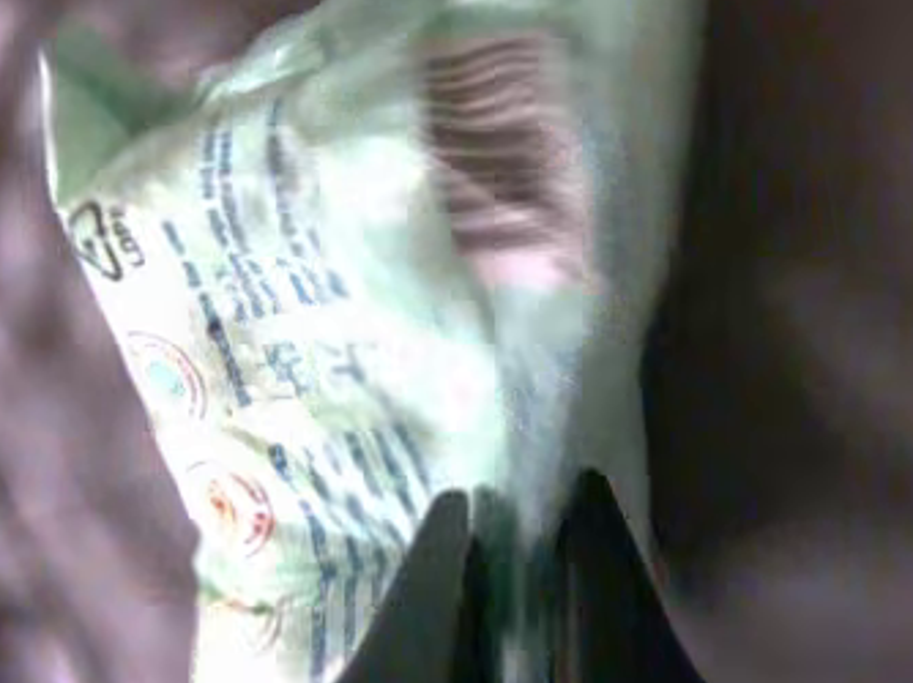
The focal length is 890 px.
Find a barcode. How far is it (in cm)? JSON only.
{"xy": [504, 143], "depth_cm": 10.8}
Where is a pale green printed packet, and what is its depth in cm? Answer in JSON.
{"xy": [370, 222], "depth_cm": 11.1}
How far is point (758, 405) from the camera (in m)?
0.114
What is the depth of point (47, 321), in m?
0.142
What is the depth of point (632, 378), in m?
0.113
